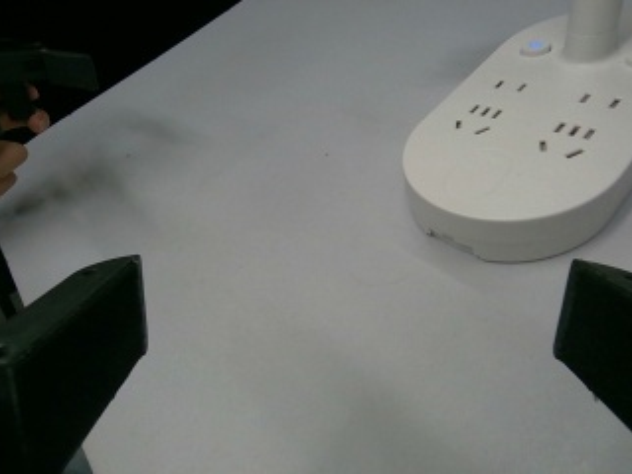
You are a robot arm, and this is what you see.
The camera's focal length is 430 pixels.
(1) The spot at pixel x=30, y=392: less than 3 cm from camera? Return a boolean.
Solution: false
(2) Compute the norm of the vector from the spot at pixel x=10, y=192 to the spot at pixel x=259, y=287. Use cm. Answer in a sentence.
Solution: It comes to 33.4 cm.
(3) I'd like the distance from the camera to the spot at pixel x=478, y=56. Use cm. Tell me briefly.
Solution: Somewhere near 31.4 cm.
(4) what depth is the spot at pixel x=79, y=168 at
Use cm. Tell me briefly.
Solution: Close to 40.3 cm.
